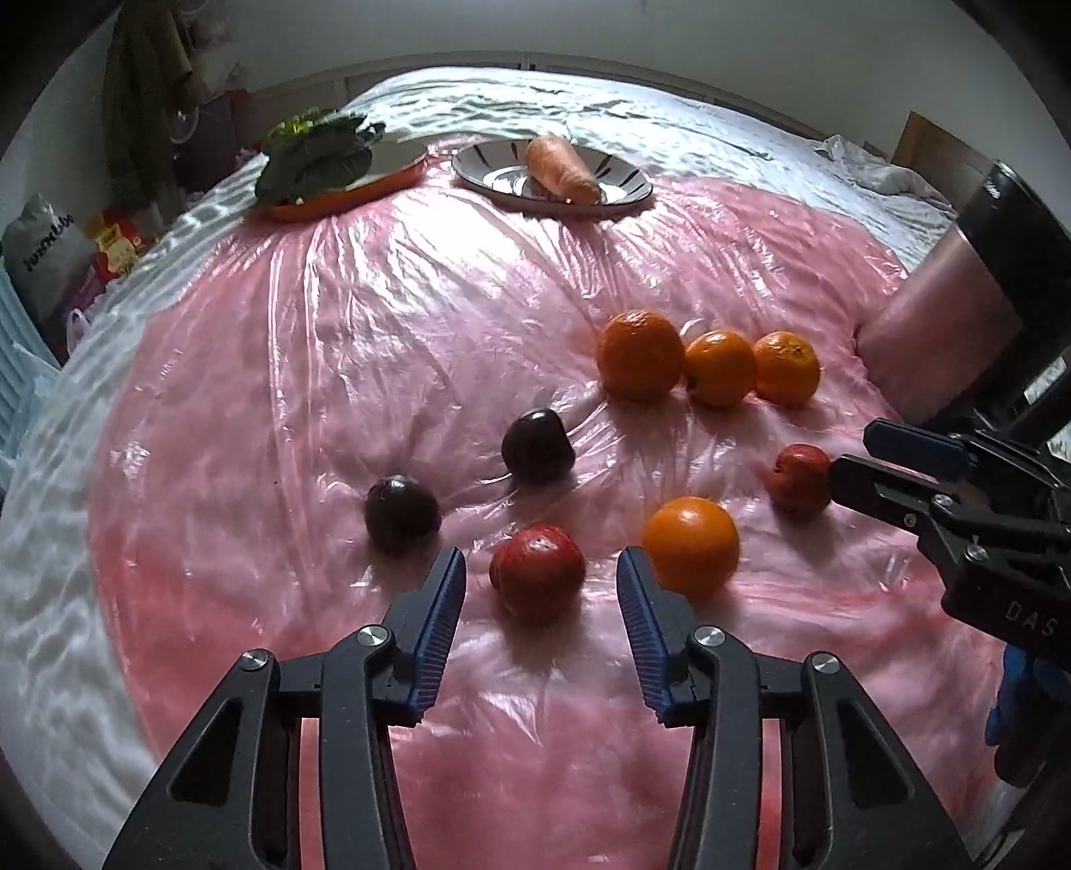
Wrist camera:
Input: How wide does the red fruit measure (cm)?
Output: 3.2cm
